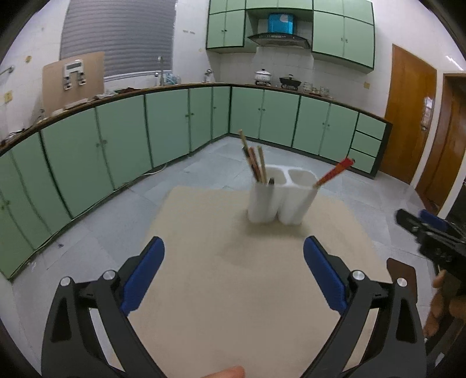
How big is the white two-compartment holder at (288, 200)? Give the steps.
Real size: about 13.2 cm
Opposite edges: (280, 221), (286, 166)
Apparent size = sqrt((286 - 280)^2 + (221 - 166)^2) = 55 px
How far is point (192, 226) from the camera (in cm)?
40.3
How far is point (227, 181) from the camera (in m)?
1.539
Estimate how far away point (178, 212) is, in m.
0.439
